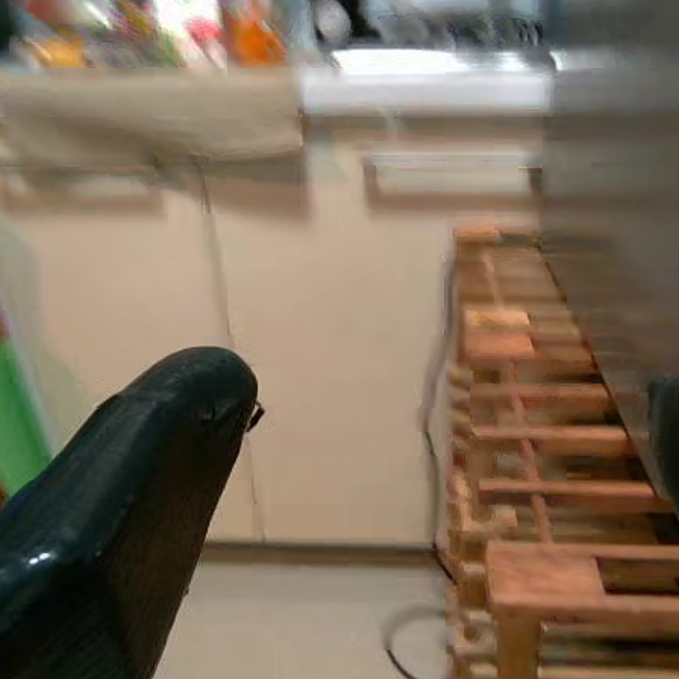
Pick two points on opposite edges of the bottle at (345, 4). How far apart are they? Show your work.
Physical size ≈ 9.0 cm
Edge pixels: (313, 13), (364, 0)
Apparent size = √((364 - 313)² + (13 - 0)²) = 53 px
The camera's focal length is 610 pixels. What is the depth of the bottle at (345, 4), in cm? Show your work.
Depth = focal length · physical size / apparent size = 610 · 9.0 / 53 = 103.6 cm
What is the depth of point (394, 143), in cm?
67.1
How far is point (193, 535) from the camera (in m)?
0.081
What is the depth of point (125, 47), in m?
0.682
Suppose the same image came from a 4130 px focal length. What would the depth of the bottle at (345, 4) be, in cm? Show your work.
Depth = focal length · physical size / apparent size = 4130 · 9.0 / 53 = 701.3 cm
